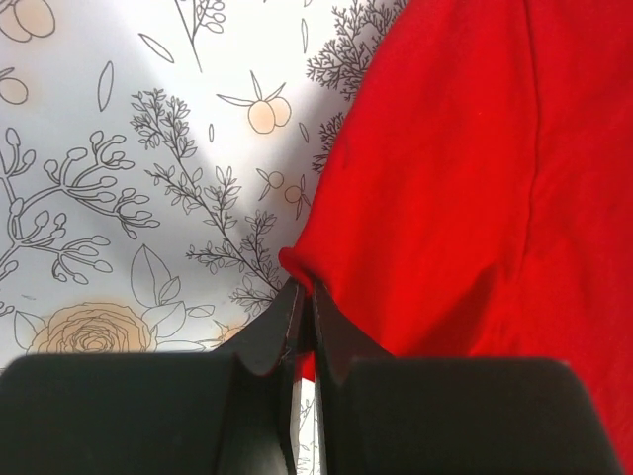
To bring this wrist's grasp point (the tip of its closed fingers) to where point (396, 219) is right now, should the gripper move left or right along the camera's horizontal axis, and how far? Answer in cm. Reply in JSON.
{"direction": "right", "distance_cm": 3.8}

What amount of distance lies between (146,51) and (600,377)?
1.170ft

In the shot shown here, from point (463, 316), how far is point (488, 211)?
0.06 m

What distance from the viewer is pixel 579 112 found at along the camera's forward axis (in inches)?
6.94

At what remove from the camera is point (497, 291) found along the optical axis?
202 mm

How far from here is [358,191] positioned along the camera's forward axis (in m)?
0.15

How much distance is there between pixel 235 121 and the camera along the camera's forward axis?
128 millimetres

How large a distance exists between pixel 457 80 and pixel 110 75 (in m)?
0.12

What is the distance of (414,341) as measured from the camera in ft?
0.65

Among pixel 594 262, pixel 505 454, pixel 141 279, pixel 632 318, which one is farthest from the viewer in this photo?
pixel 632 318

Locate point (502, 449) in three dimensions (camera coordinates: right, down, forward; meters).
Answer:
(0.015, 0.016, 0.029)

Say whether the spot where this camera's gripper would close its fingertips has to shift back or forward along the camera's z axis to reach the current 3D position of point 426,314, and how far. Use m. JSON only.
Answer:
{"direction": "forward", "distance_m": 0.045}

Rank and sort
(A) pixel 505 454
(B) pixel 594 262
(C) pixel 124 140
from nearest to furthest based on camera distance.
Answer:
(A) pixel 505 454 → (C) pixel 124 140 → (B) pixel 594 262

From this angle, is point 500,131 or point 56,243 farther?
point 500,131

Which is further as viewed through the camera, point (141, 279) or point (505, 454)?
point (141, 279)

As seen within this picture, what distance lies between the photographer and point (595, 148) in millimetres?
190

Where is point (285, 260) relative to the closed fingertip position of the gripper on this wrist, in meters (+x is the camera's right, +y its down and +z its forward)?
(-0.008, -0.010, 0.003)

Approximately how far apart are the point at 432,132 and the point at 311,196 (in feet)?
0.18

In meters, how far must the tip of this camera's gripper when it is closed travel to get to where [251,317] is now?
0.03

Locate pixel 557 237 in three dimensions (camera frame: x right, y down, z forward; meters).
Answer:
(0.134, -0.002, 0.207)

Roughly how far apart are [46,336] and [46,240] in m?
0.04

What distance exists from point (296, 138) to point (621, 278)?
9.24 inches

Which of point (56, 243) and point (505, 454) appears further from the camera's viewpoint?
point (56, 243)

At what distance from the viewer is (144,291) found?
141 mm

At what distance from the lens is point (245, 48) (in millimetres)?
120

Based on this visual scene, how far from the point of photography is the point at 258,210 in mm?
144

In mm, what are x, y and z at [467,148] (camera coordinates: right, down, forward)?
(67, -39, 163)
